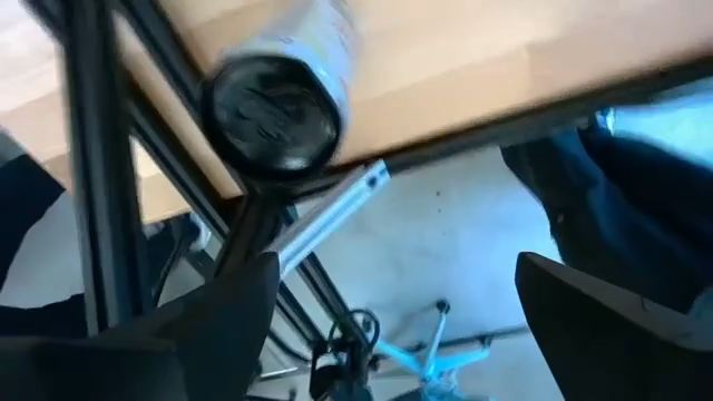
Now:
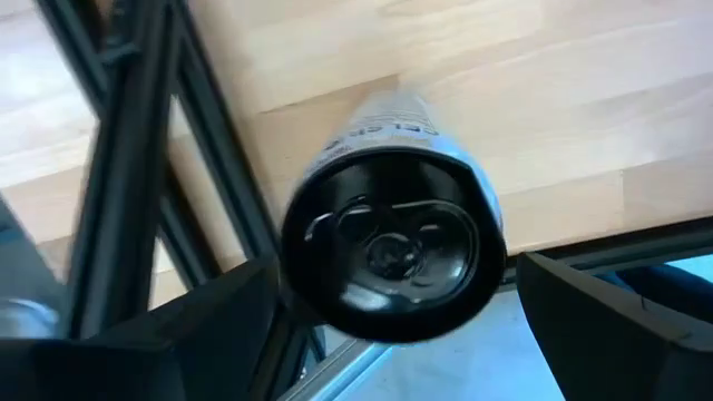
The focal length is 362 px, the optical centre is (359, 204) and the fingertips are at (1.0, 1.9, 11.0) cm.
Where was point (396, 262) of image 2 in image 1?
[278, 132]
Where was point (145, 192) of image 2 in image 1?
[113, 103]
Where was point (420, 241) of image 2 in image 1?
[289, 116]
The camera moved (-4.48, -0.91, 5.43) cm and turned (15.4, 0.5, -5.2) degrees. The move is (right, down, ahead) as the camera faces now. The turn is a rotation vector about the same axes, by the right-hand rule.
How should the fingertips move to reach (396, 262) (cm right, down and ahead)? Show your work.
Match in image 1: (278, 132)
Lens distortion: small
With the camera's turn undone = (278, 132) rotated by (-15.4, -0.5, 5.2) degrees = (279, 223)
Shift in x = 279 - 396 = -117 px
Pixels from centre = 279 - 359 = -80 px
Depth = (focal length · move right - pixels from centre · move ahead) / shift = (362 · (-4.48) - (-80) · 5.43) / (-117) = (-1621.76 - (-434.4)) / (-117) = -1187.36 / (-117) = 10.1 cm
Right of the camera = (x - centre x) · depth / focal length = (396 - 359) · 10.1 / 362 = 1.0 cm
Down from the camera = (y - centre y) · depth / focal length = (262 - 204) · 10.1 / 362 = 1.6 cm
Offset = (right, down, depth) - fingertips = (1.0, 1.6, 10.1) - (1.0, 1.9, 11.0) = (0.0, -0.3, -0.9) cm
Between the fingers? yes
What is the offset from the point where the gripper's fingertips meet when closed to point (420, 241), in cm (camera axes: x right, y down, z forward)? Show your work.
Match in image 1: (289, 116)
Lens distortion: small
With the camera's turn undone = (289, 116) rotated by (-15.4, -0.5, 5.2) degrees = (292, 209)
Shift in x = 292 - 420 = -128 px
Pixels from centre = 292 - 359 = -67 px
Depth = (focal length · move right - pixels from centre · move ahead) / shift = (362 · (-4.48) - (-67) · 5.43) / (-128) = (-1621.76 - (-363.81)) / (-128) = -1257.95 / (-128) = 9.8 cm
Right of the camera = (x - centre x) · depth / focal length = (420 - 359) · 9.8 / 362 = 1.7 cm
Down from the camera = (y - centre y) · depth / focal length = (241 - 204) · 9.8 / 362 = 1.0 cm
Offset = (right, down, depth) - fingertips = (1.7, 1.0, 9.8) - (1.0, 1.9, 11.0) = (0.7, -0.9, -1.2) cm
Between the fingers? maybe
